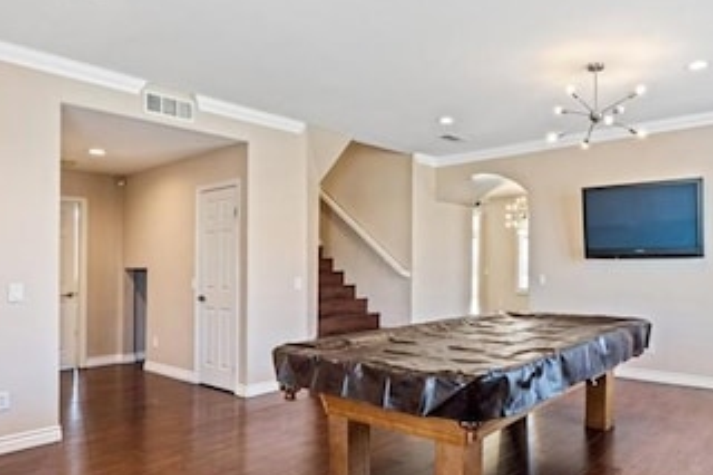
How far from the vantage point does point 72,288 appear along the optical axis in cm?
736

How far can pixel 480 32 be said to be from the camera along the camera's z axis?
11.1 ft

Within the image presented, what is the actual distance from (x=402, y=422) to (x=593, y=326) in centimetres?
178

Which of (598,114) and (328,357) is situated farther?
(598,114)

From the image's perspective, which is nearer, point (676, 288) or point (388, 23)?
point (388, 23)

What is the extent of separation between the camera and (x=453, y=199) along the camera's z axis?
7.42 meters

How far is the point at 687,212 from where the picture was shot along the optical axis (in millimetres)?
4783

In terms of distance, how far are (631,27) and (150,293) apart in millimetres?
5987

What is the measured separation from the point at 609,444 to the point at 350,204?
203 inches

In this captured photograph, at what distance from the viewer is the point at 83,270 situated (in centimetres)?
744

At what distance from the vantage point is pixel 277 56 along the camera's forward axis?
4071 mm

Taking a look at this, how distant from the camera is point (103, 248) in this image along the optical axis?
24.9 feet

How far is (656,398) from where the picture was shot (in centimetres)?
448

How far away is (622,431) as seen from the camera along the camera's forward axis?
3.66 m

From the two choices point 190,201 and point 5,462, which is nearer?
point 5,462

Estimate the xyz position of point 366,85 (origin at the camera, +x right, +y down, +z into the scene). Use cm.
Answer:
(15, -123, 458)

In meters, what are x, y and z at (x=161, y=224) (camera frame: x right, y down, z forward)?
(-2.15, -0.13, 6.93)

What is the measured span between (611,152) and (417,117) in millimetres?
2181

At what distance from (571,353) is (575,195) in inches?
142

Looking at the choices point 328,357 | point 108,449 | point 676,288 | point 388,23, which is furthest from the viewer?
point 676,288

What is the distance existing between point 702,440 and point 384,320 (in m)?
4.46

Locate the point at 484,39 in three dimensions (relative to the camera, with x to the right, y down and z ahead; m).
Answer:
(0.87, -1.28, 3.49)

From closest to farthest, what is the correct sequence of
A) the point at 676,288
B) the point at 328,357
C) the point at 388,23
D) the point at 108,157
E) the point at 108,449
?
1. the point at 328,357
2. the point at 388,23
3. the point at 108,449
4. the point at 676,288
5. the point at 108,157
